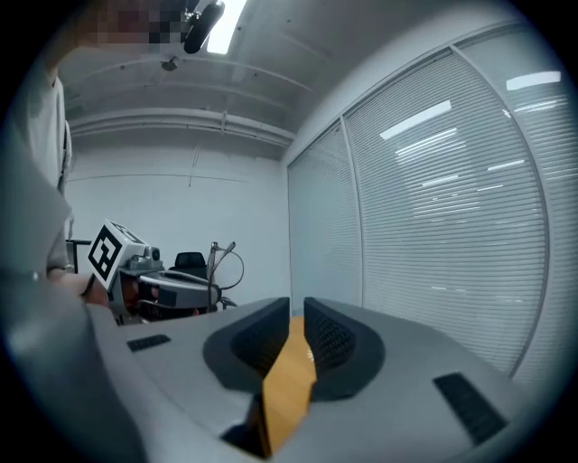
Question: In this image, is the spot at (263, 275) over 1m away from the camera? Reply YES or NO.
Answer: YES.

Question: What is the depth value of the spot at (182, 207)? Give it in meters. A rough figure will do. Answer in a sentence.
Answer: The depth of the spot at (182, 207) is 1.5m.

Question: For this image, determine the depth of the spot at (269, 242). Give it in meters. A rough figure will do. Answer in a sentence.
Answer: The spot at (269, 242) sits 1.9m from the camera.

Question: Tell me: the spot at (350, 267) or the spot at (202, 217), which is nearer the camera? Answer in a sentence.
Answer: Depth-wise, of the spot at (350, 267) and the spot at (202, 217), the nearer is the spot at (350, 267).

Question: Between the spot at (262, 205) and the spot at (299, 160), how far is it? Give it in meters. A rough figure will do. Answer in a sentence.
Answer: A string stretched from the spot at (299, 160) to the spot at (262, 205) would measure 0.8m.

